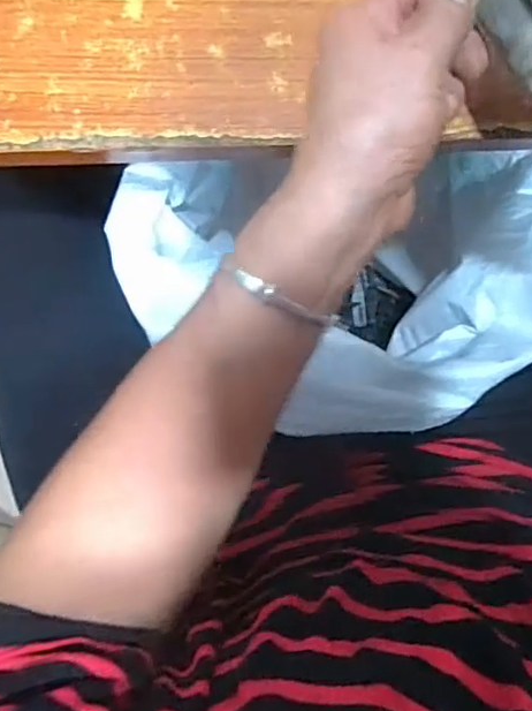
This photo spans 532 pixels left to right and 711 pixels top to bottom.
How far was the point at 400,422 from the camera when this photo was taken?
0.419 metres

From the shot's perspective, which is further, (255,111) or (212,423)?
(255,111)

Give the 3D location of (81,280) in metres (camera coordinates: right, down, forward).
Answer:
(-0.131, -0.055, 0.490)

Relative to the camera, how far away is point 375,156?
9.56 inches

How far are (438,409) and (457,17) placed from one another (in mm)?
241

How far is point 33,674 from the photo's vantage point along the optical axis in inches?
9.75

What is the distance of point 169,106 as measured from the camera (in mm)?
331

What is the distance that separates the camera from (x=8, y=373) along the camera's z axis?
1.594 ft

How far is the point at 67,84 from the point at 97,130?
28 mm

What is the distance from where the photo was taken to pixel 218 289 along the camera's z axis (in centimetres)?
26.3

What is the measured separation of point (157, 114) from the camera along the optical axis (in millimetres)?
331

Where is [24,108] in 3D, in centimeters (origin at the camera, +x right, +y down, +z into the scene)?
(-11.9, -12.3, 33.1)

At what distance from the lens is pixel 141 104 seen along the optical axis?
0.331 m

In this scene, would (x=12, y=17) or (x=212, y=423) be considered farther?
(x=12, y=17)

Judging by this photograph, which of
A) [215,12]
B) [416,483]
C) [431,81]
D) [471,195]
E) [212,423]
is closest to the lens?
[431,81]

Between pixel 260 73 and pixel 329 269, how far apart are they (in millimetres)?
132

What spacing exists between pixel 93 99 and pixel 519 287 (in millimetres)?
305

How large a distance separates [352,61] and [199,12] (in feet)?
0.415

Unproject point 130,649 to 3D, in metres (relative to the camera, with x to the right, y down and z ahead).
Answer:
(-0.050, 0.110, 0.276)

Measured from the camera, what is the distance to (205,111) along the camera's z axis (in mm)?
331

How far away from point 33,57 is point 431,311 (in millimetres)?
348

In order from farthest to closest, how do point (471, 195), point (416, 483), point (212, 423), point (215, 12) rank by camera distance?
point (471, 195) > point (416, 483) > point (215, 12) > point (212, 423)

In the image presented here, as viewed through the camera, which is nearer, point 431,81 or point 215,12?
point 431,81
